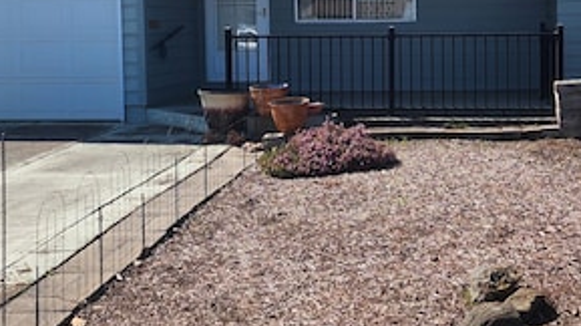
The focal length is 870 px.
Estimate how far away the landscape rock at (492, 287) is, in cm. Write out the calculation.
Opposite edges: (463, 289), (521, 282)
Physical size ≈ 26.2 cm
Apparent size = √((521 - 463)² + (289 - 282)²) = 58 px
Depth = focal length × physical size / apparent size = 870 × 26.2 / 58 = 393.0 cm
